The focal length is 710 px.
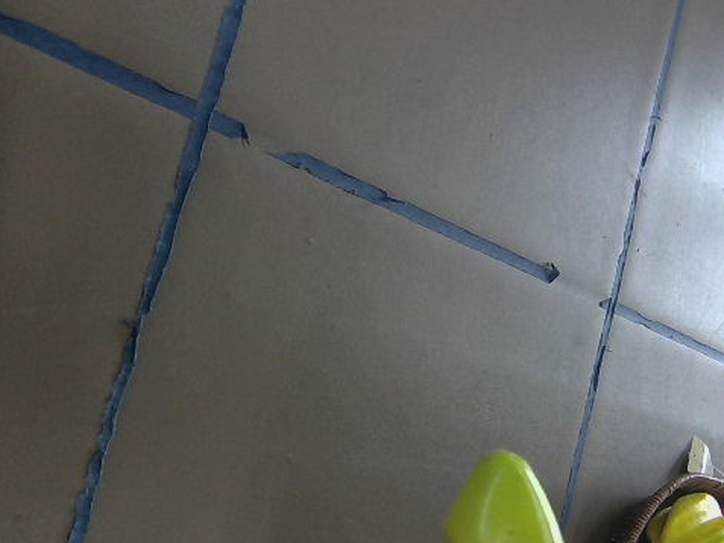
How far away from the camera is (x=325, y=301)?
41.3cm

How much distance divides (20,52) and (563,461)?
18.70 inches

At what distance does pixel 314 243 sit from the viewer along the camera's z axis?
406 mm

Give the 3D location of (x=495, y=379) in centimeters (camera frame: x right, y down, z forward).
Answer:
(9.8, 8.0, 51.1)

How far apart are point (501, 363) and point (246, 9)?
29.5cm

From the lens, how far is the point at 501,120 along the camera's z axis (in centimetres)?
49.7

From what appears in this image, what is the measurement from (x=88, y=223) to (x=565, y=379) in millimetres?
388

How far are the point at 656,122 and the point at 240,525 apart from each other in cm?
49.1

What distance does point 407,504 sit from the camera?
18.23 inches

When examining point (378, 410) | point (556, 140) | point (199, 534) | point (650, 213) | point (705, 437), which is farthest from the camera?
point (705, 437)

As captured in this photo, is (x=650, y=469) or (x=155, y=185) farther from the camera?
(x=650, y=469)

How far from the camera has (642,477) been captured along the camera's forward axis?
0.65 meters

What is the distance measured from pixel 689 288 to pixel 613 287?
136mm

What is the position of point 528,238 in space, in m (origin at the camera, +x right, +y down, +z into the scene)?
(0.125, -0.025, 0.524)

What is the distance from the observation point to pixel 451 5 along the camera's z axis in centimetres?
46.2

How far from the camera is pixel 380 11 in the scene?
0.43 meters

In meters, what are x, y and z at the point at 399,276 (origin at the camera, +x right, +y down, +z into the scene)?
(0.024, 0.003, 0.448)

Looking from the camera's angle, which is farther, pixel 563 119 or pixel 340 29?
pixel 563 119

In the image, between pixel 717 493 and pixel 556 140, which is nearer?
pixel 556 140

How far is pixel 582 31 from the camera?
54.9cm

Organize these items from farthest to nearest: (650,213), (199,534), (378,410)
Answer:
(650,213) > (378,410) > (199,534)

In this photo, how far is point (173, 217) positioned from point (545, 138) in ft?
0.98

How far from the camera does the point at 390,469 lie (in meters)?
0.45
